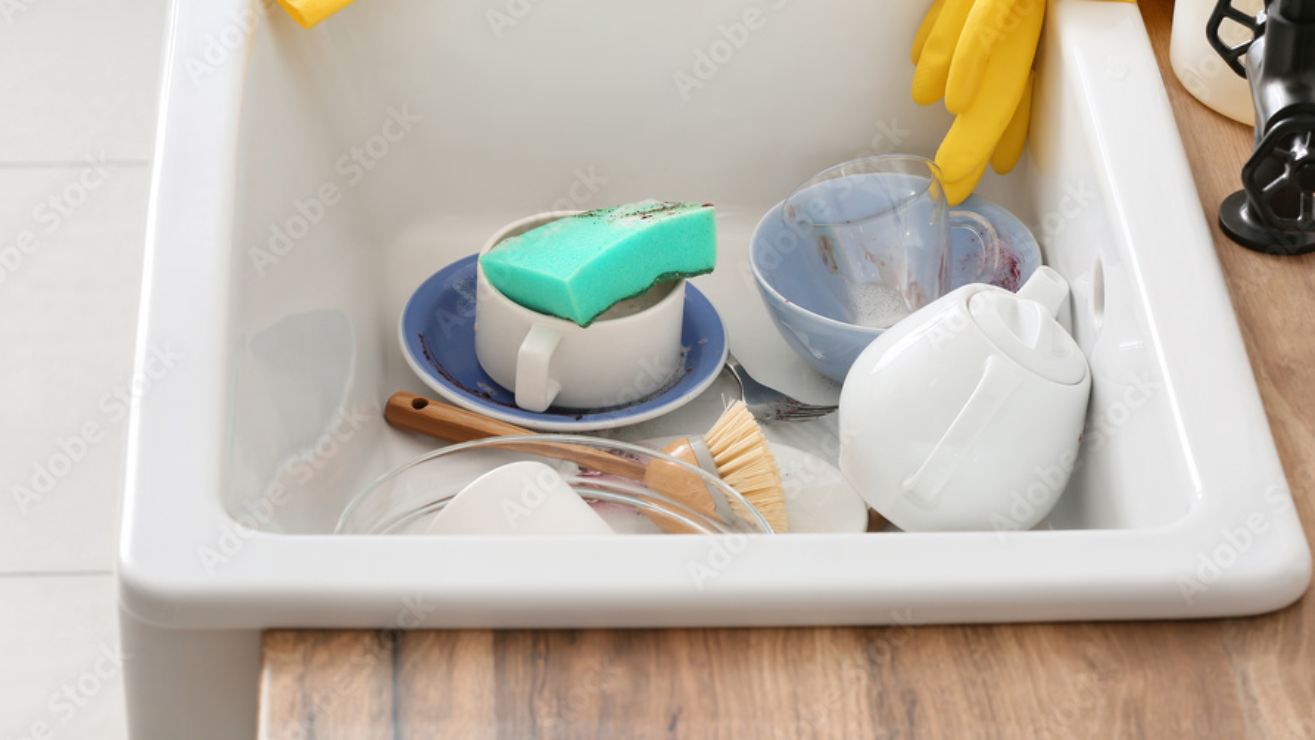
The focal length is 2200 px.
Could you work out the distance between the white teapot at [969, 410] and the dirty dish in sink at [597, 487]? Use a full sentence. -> The 3D distance between the white teapot at [969, 410] and the dirty dish in sink at [597, 487] comes to 18 centimeters.
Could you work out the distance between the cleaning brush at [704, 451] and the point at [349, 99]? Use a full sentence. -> The 3D distance between the cleaning brush at [704, 451] and the point at [349, 99] comes to 31 centimeters.
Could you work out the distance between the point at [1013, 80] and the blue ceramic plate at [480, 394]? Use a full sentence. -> The 3D distance between the point at [1013, 80] and the blue ceramic plate at [480, 394] comes to 33 centimeters.
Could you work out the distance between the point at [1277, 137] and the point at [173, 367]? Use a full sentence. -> The 3D distance between the point at [1277, 137] and the point at [173, 367] comes to 48 centimeters.
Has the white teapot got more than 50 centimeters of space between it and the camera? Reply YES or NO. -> YES.
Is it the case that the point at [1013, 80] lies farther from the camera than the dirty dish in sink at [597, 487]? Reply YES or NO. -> YES.
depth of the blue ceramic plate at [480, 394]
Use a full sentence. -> In camera coordinates, the blue ceramic plate at [480, 394] has a depth of 116 centimeters.
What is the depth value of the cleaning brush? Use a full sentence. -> As far as I can tell, the cleaning brush is 109 centimeters from the camera.
